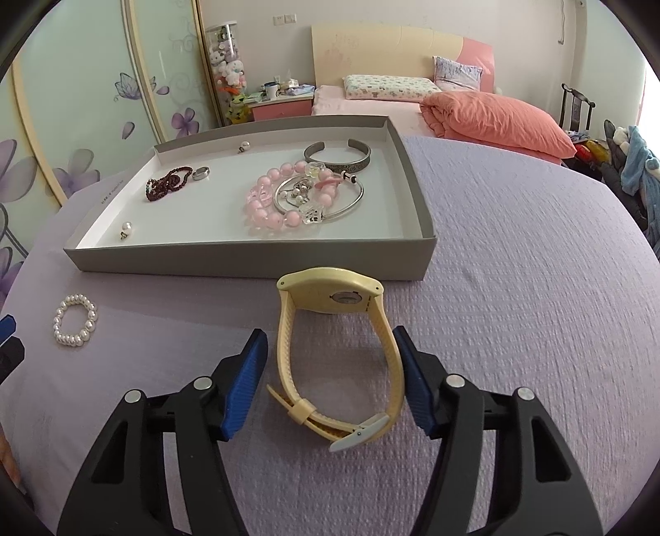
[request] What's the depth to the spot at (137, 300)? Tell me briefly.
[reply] Somewhere near 14.8 centimetres.
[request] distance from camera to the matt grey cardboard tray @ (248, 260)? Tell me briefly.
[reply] It's about 13.6 centimetres away.
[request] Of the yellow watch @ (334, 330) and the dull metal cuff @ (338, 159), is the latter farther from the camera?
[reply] Yes.
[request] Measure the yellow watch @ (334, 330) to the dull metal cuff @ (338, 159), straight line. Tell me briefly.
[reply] ~17.8 centimetres
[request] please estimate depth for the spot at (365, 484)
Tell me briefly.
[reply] The camera is 8.0 centimetres from the spot at (365, 484).
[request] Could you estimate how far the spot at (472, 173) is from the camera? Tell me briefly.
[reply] It's about 22.6 centimetres away.
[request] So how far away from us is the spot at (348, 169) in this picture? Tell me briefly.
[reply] The spot at (348, 169) sits about 21.9 centimetres away.
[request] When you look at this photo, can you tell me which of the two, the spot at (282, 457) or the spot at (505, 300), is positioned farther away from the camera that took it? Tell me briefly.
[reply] The spot at (505, 300) is deeper.
